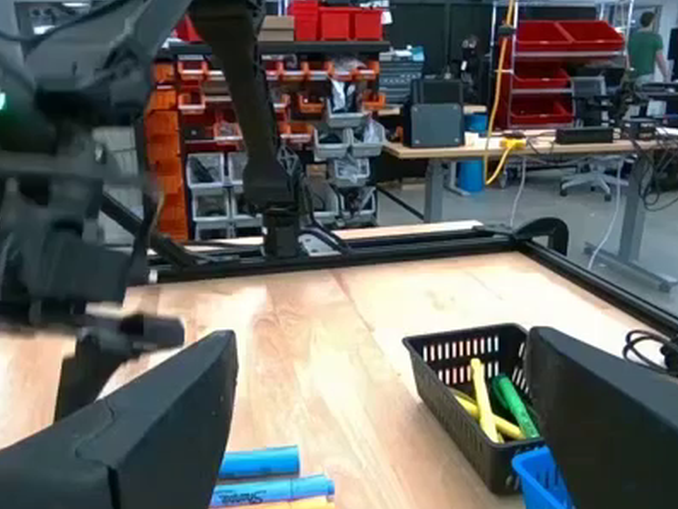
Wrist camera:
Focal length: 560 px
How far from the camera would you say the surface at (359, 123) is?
2.37 metres

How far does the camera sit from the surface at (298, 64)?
2.28 metres

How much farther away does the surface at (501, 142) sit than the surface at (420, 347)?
2.04 metres

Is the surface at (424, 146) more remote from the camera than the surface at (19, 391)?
yes

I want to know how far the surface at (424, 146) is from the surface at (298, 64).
0.65 metres

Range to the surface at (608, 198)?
4.42 metres

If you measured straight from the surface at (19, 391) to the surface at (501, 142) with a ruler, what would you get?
2.36 metres

